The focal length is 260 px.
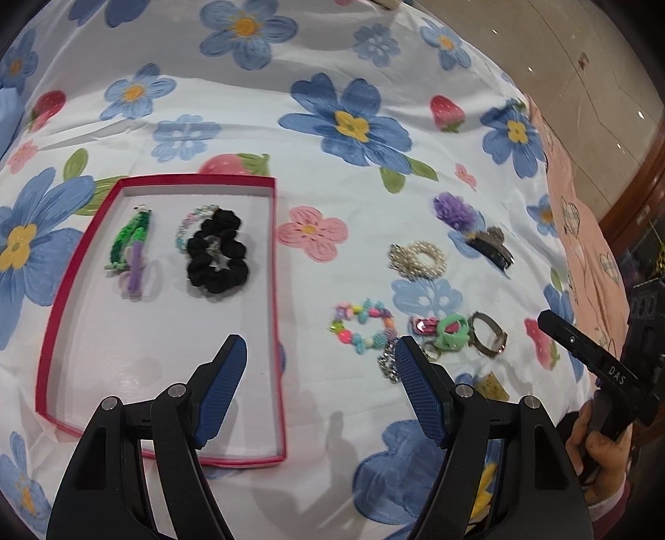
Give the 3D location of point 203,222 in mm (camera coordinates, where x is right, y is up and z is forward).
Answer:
(-114, 50, 230)

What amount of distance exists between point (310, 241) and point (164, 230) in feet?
0.532

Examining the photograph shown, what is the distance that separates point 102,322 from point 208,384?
17.9 centimetres

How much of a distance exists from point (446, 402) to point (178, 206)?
0.307 metres

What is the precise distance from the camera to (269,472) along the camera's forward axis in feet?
0.430

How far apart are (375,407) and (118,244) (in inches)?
11.29

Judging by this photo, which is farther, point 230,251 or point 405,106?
point 405,106

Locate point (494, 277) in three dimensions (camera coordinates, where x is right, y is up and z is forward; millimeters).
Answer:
(270, -6, 333)

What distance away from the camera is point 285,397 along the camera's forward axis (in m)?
0.177

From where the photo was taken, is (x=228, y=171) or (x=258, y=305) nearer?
(x=258, y=305)

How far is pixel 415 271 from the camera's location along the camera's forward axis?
11.51 inches

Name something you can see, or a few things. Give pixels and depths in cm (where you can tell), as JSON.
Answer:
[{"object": "black scrunchie", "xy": [218, 253], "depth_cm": 22.2}, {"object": "red tray", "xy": [270, 290]}]

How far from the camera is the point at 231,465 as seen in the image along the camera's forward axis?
119mm

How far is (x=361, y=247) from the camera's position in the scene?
291 mm

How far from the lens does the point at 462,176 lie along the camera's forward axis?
0.525m

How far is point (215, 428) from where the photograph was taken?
0.071 metres

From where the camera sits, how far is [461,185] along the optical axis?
49.6cm

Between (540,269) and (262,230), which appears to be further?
(540,269)
